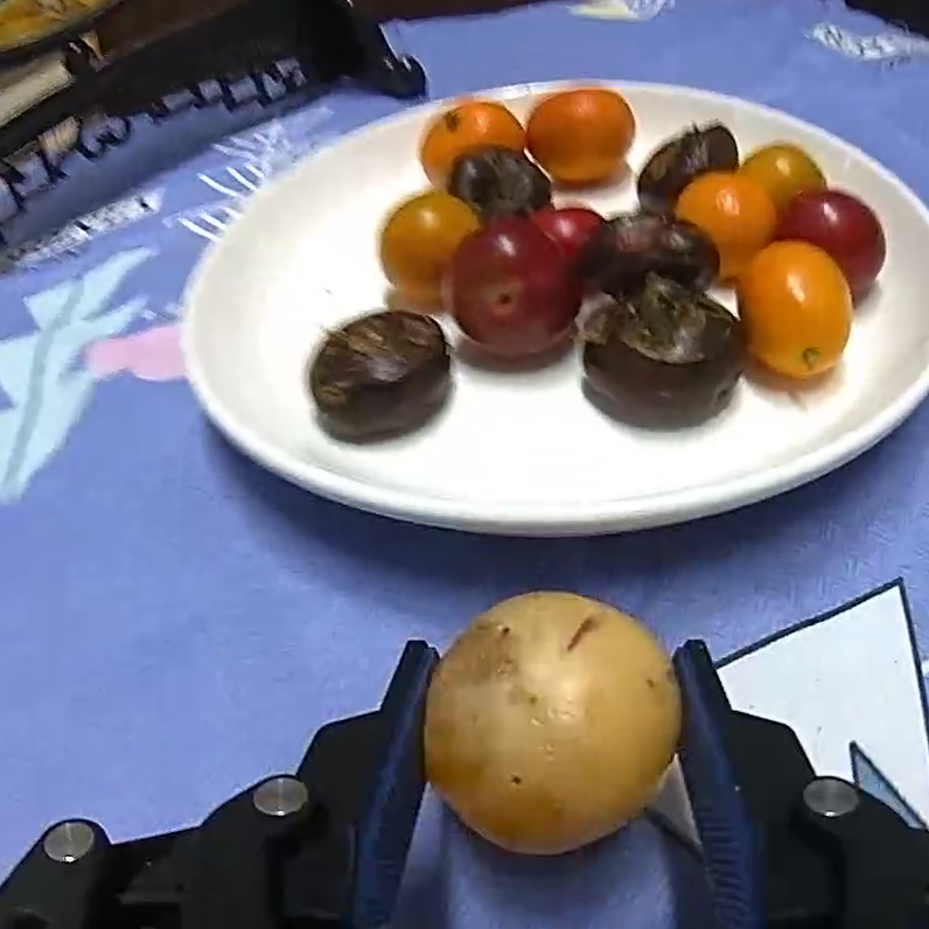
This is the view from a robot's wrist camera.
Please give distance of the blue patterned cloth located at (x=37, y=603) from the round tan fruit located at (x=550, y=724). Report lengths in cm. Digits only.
17.7
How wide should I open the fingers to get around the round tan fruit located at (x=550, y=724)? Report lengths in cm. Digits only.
3.8
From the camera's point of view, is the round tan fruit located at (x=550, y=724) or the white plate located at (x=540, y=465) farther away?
white plate
